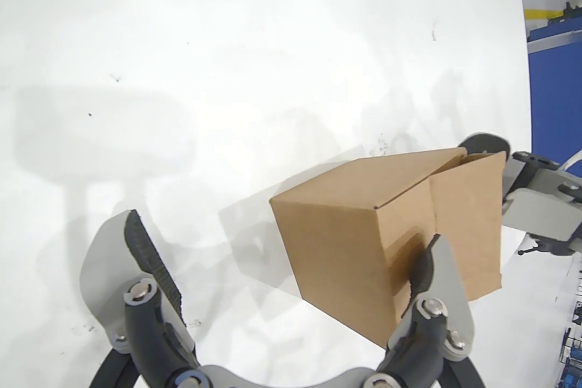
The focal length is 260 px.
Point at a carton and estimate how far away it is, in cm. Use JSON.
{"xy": [358, 254], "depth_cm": 11.6}
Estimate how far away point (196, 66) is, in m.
0.130
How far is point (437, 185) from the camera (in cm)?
11.4
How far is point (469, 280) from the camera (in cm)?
13.5
